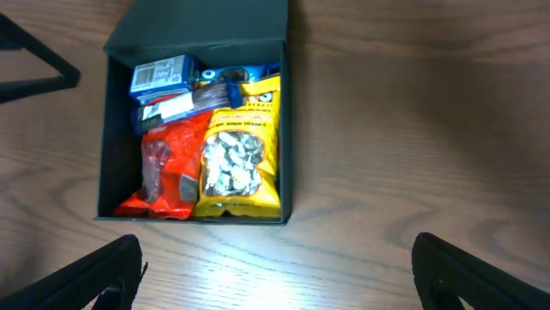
Input: Give the depth of the spot at pixel (x=356, y=153) relative to the camera. Measure in centimeters.
Output: 33 centimeters
Input: depth check: the spot at pixel (x=31, y=220) vs the spot at pixel (x=399, y=285), which is farther
Output: The spot at pixel (x=31, y=220)
Input: Need depth of the spot at pixel (x=496, y=104) from the camera. Measure in centimeters.
Output: 32 centimeters
Input: Tell me the distance between the camera and the spot at pixel (x=325, y=48). Measure in centimeters.
Output: 35 centimeters
Input: Are the camera and the spot at pixel (x=176, y=177) less than 12 centimeters apart?
Output: No
Input: Could you estimate how far the spot at pixel (x=271, y=108) is from the camera in centimeters?
Output: 30 centimeters
